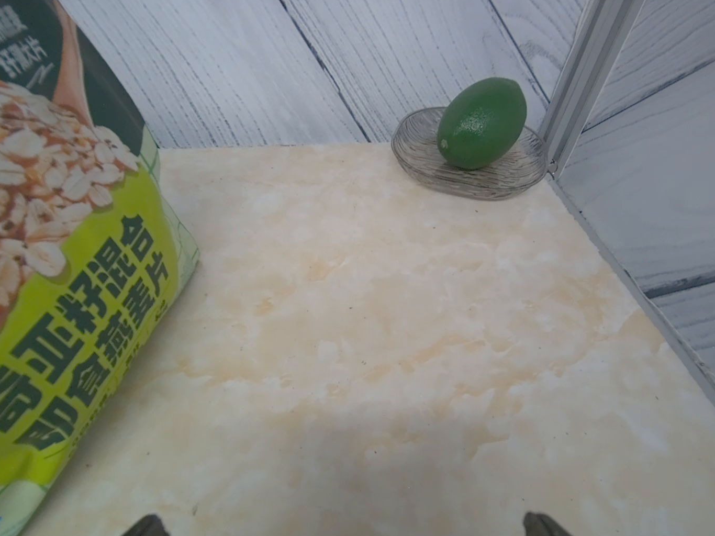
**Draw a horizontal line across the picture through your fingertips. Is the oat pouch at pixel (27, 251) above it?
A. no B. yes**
B.

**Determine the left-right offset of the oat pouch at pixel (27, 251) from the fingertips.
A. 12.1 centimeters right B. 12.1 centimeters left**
B.

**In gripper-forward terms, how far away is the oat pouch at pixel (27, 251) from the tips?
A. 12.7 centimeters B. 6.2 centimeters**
B.

